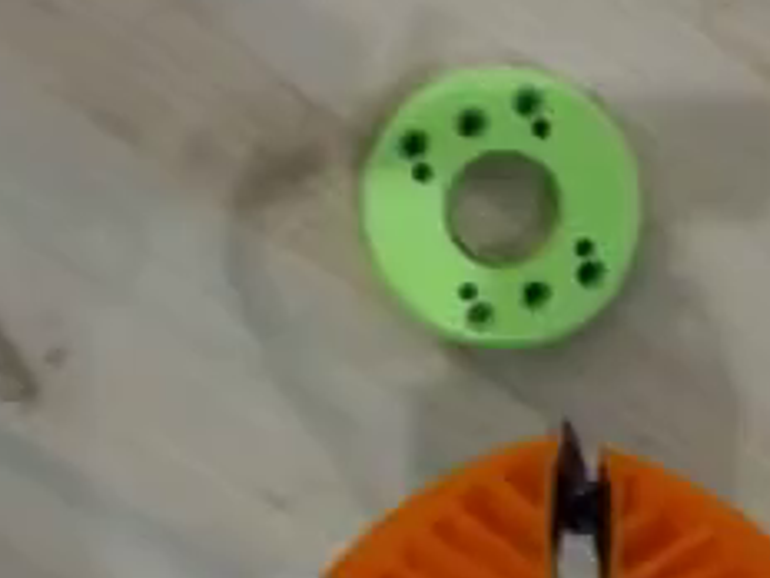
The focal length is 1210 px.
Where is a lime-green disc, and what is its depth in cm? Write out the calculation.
Location: (502, 204)
Edges: (363, 207), (638, 207)
Apparent span = 638 - 363 = 275 px
True span ≈ 9.0 cm
Distance = focal length × true span / apparent span = 1210 × 9.0 / 275 = 39.6 cm
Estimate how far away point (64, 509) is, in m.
0.41
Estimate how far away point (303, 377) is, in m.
0.41
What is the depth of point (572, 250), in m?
0.40
